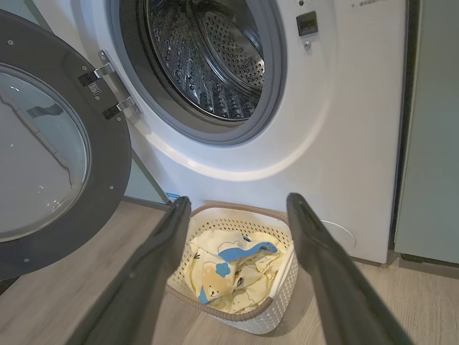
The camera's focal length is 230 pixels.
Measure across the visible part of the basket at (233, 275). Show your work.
Physical size ~ 23.3 cm
Opposite edges: (218, 319), (258, 208)
Size in pixels = sqrt((258 - 218)**2 + (319 - 208)**2) = 118 px
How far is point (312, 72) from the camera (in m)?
0.29
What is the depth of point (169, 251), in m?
0.08
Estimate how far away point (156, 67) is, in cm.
47.4
